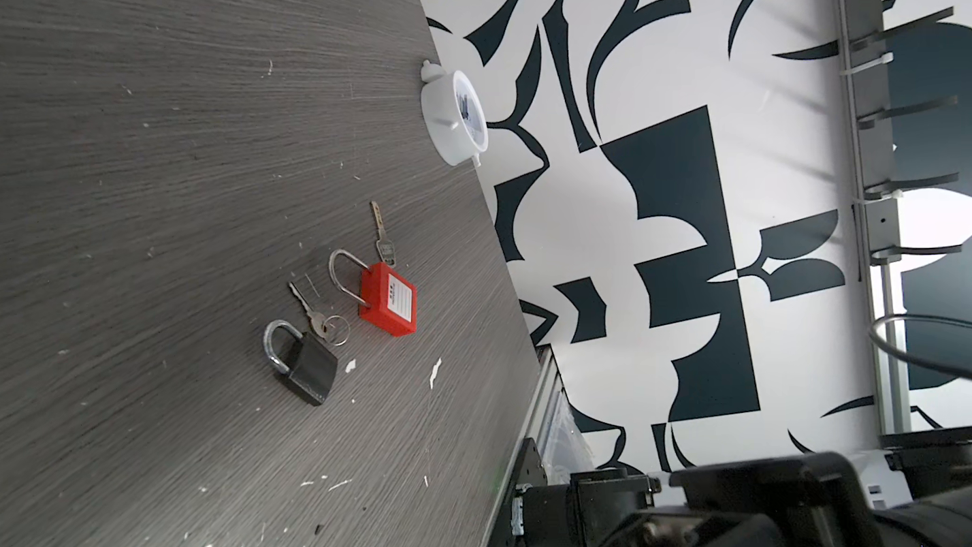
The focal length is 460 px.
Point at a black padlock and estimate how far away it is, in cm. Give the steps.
Location: (308, 365)
Edges: (281, 377), (320, 339)
Apparent size = sqrt((320 - 281)^2 + (377 - 339)^2) = 54 px
Actual size ≈ 3.1 cm
Depth = focal length * actual size / apparent size = 460 * 3.1 / 54 = 26.4 cm
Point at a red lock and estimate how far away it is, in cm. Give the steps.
Location: (389, 293)
Edges: (359, 309), (391, 269)
Apparent size = sqrt((391 - 359)^2 + (309 - 269)^2) = 51 px
Actual size ≈ 3.8 cm
Depth = focal length * actual size / apparent size = 460 * 3.8 / 51 = 34.3 cm
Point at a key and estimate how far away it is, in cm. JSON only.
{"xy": [385, 246], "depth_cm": 38.0}
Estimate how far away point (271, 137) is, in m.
0.288
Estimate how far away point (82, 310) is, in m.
0.178
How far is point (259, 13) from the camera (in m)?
0.300
